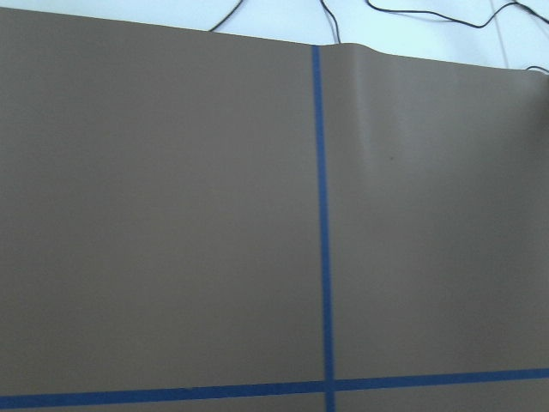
Report the depth value at the surface at x=3, y=100. Measure in centimeters. Tell me briefly.
Answer: I'd estimate 37.8 cm.
Check whether the distance from the camera to the surface at x=461, y=276 exceeds 71 cm. (yes/no)
Answer: no
How far back from the lens is the surface at x=365, y=138? Measure in centimeters. Tell me briefly.
Answer: About 48.8 cm.
camera to the surface at x=73, y=84 distance pls
Measure in centimeters. Tell me briefly.
Answer: 40.2 cm or so.
Camera distance of the surface at x=538, y=258? Measure in centimeters. Tell me briefly.
Answer: It's roughly 51.3 cm from the lens.
